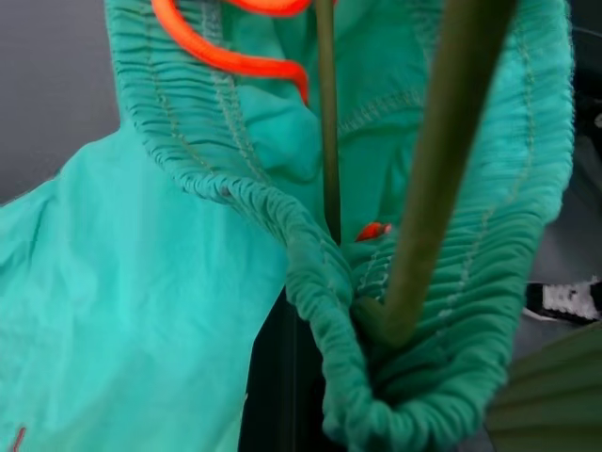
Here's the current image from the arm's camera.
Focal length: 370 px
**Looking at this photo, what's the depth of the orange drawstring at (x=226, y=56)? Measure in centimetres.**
roughly 10.2 centimetres

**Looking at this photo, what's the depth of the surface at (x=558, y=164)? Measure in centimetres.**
roughly 9.5 centimetres

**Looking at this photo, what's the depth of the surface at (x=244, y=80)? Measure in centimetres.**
roughly 10.7 centimetres

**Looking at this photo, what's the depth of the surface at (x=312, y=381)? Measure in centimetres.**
roughly 6.0 centimetres

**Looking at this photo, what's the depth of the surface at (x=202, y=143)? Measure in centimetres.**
roughly 10.0 centimetres

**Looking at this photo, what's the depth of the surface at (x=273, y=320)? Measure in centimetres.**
roughly 6.6 centimetres

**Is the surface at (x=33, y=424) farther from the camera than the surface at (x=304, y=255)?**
yes

